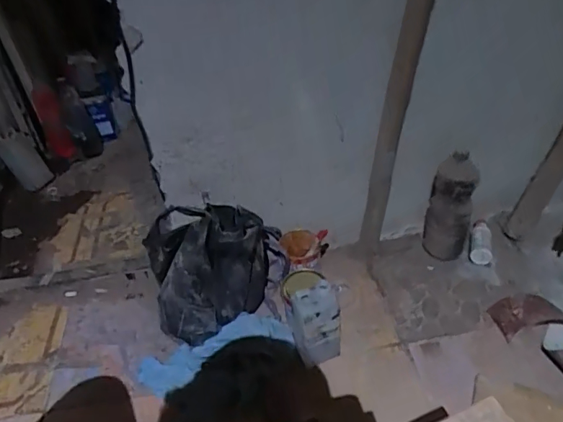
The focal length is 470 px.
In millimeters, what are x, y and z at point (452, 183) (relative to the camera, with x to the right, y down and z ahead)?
(404, -64, 1117)

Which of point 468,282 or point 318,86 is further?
point 468,282

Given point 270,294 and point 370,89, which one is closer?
point 370,89

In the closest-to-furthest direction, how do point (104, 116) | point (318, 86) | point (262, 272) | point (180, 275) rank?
point (318, 86)
point (180, 275)
point (262, 272)
point (104, 116)

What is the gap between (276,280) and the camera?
1230 mm

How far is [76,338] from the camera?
1.179 metres

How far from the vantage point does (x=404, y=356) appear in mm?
1053

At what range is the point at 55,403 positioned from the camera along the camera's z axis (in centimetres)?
103.5

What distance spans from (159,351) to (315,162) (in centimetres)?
59.0

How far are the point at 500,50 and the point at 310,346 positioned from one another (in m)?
0.763

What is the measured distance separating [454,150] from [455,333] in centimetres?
43.5

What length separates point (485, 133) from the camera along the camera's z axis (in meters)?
1.148

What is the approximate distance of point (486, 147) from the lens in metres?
1.171

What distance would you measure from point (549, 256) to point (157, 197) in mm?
1196

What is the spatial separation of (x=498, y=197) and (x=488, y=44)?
1.387 ft

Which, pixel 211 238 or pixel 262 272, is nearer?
pixel 211 238

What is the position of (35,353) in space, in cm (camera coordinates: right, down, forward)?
(-59.1, 34.2, 113.5)

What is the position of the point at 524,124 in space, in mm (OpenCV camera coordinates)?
(597, -213, 1161)

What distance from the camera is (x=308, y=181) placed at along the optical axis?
1.228 metres

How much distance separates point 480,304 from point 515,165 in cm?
37.1

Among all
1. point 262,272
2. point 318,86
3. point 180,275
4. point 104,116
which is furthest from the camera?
point 104,116

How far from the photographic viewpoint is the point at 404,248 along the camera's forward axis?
4.206 feet

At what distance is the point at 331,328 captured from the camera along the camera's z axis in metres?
0.982
